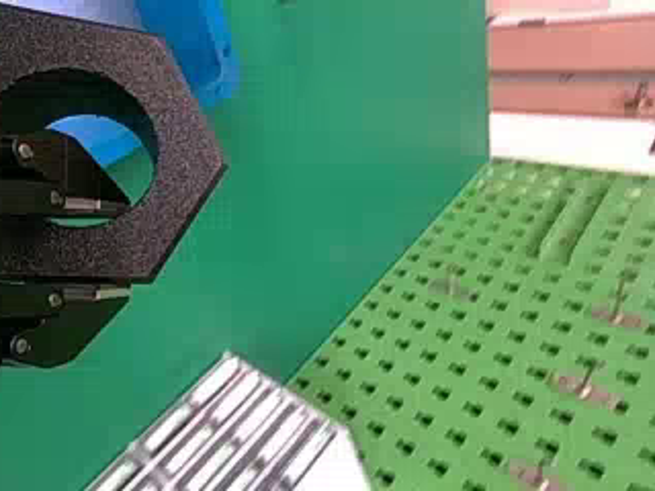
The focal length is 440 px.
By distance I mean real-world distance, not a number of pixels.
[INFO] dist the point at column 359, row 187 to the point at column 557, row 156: 77.0 cm
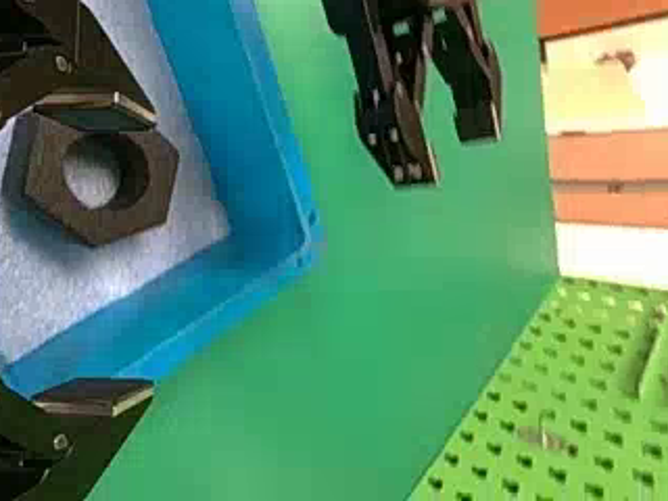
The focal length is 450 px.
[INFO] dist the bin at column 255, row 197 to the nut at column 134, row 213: 9.7 cm
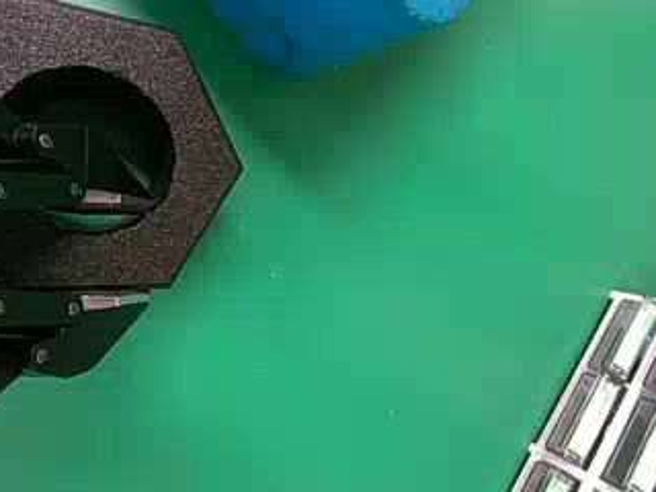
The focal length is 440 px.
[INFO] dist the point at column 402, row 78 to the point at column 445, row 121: 3.9 cm
